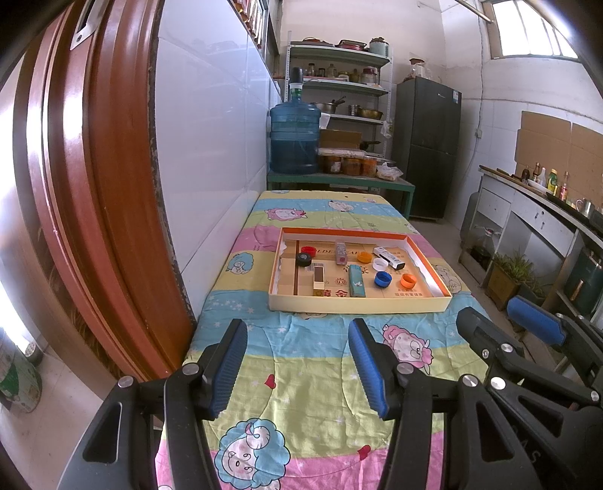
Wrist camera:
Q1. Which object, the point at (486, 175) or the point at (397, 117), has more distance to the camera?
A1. the point at (397, 117)

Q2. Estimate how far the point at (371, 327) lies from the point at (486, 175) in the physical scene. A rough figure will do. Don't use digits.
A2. one hundred fifty-three centimetres

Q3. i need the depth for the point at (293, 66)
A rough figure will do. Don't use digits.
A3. one hundred seventy-four centimetres

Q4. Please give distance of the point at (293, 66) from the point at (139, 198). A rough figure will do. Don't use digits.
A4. two hundred fifty centimetres

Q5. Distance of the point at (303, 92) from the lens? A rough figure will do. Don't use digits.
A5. one hundred ninety centimetres

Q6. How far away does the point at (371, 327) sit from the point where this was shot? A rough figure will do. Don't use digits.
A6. thirty-one centimetres

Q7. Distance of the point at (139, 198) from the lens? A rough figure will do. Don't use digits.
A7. eighteen centimetres

